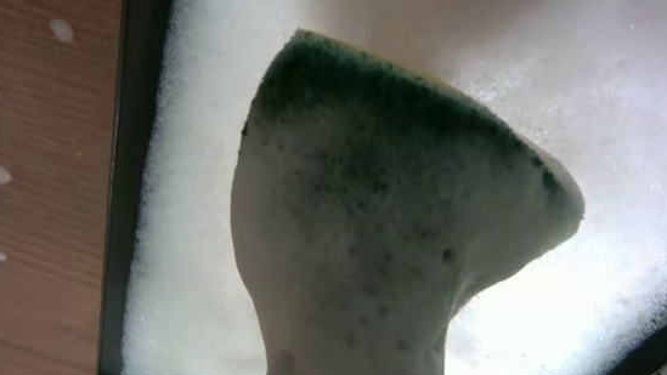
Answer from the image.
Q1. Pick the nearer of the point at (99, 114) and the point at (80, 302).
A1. The point at (99, 114).

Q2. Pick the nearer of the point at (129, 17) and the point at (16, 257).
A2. The point at (129, 17).

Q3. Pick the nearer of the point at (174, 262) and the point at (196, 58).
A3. The point at (196, 58).

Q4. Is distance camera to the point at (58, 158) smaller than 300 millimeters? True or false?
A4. True.

